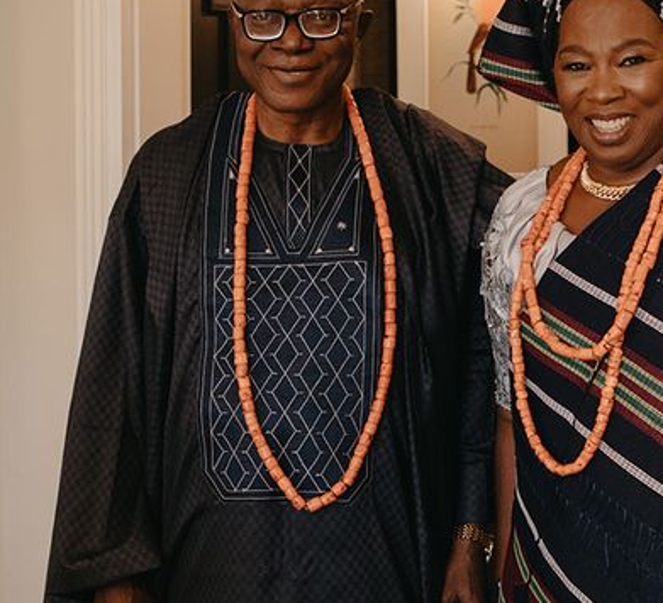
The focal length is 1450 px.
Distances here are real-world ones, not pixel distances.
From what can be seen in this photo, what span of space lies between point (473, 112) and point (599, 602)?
8.64ft

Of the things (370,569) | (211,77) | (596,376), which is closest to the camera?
(596,376)

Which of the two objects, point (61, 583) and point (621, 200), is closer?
point (621, 200)

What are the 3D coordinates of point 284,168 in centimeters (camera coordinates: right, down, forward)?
(-7, -21, 225)

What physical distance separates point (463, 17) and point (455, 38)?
0.22 feet

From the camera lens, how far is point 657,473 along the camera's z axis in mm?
1777

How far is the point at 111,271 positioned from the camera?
2.33 m

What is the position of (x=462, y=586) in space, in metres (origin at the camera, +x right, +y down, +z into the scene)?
(0.20, 0.43, 2.23)

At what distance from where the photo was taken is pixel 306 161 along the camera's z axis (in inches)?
88.6

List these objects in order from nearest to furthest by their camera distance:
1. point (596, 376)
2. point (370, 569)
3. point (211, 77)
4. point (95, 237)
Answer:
point (596, 376), point (370, 569), point (95, 237), point (211, 77)

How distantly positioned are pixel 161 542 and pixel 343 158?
2.18 ft

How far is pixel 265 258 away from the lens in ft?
7.29

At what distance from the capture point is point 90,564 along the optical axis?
2.26 meters

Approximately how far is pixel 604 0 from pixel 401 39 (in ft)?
8.95

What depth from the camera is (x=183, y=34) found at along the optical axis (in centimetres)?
288

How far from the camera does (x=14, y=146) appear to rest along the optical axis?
3.02 m

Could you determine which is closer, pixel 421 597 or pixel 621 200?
pixel 621 200

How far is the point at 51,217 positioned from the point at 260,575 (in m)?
1.07

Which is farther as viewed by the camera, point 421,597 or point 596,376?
point 421,597

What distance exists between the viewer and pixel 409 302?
221 cm

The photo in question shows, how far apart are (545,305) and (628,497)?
0.27 meters

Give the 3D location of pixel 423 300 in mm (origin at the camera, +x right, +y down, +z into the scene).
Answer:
(140, -2, 2227)

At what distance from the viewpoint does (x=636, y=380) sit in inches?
71.0
